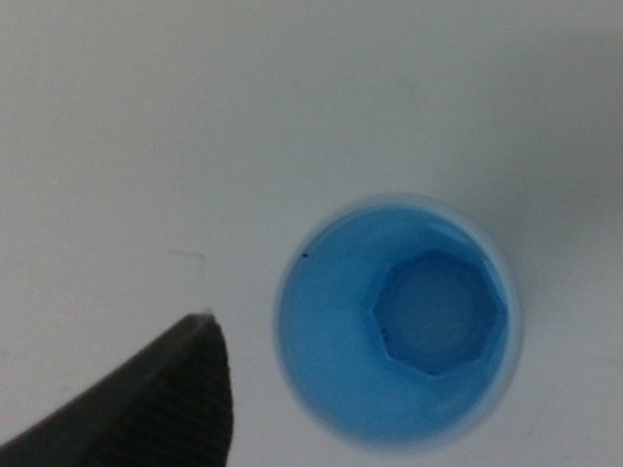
- how far to the cup at (400, 324) from the fingertips
Report lengths in cm.
- ~19 centimeters
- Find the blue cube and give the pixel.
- no blue cube in view
